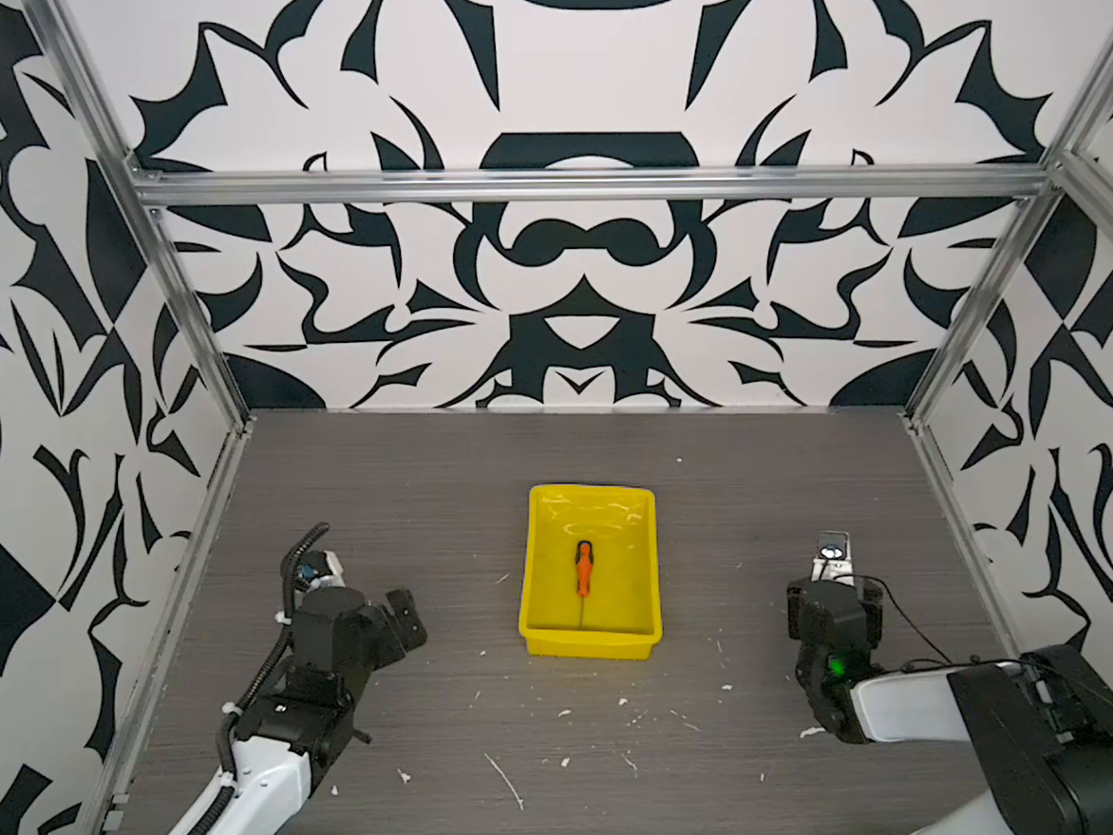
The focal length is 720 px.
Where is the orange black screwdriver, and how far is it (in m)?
(585, 553), 1.026 m
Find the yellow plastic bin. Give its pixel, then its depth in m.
(618, 616), 0.991 m
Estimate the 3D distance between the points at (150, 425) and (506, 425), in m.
0.545
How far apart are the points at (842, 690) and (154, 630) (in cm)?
91.6
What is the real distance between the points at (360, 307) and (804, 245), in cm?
67.7
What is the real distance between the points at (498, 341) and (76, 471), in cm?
62.0
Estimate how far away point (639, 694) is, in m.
0.920
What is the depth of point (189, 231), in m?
1.014
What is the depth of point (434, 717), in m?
0.897
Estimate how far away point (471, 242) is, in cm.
103.8
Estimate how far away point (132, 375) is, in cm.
99.1
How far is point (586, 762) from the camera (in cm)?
86.3
